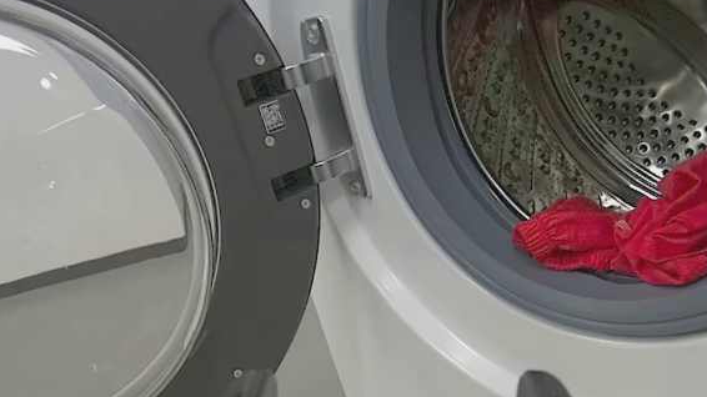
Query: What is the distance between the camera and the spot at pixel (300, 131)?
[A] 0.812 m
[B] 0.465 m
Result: [B]
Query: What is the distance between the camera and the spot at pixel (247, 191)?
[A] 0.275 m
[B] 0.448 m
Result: [B]
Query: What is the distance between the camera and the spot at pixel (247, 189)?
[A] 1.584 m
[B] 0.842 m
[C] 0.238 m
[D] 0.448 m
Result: [D]
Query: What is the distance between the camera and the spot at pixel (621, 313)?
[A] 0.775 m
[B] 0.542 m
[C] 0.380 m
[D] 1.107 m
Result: [C]
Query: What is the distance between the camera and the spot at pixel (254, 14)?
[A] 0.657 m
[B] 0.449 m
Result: [B]
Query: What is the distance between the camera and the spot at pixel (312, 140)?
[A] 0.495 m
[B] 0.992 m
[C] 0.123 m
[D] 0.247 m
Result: [A]
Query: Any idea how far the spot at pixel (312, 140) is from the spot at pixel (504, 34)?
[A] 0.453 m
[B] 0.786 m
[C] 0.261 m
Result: [C]
